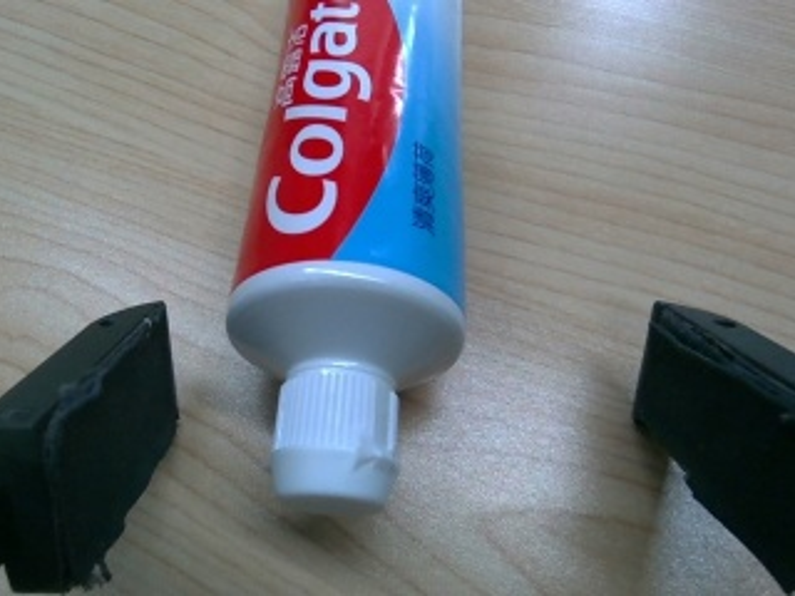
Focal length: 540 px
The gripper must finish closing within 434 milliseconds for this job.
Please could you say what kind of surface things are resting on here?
They are resting on a light brown surface with a wood-grain pattern.
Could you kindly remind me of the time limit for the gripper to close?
The gripper must finish closing within 434 milliseconds.
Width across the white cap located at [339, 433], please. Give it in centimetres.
1.7
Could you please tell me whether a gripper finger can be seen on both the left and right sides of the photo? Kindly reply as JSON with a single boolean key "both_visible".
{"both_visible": true}
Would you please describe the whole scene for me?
A red and blue Colgate toothpaste tube lies on a light wood-grain surface, with its white cap pointing towards the camera. Two black gripper fingers reach in from the left and right edges, and the far end of the tube is cut off by the top of the photo.
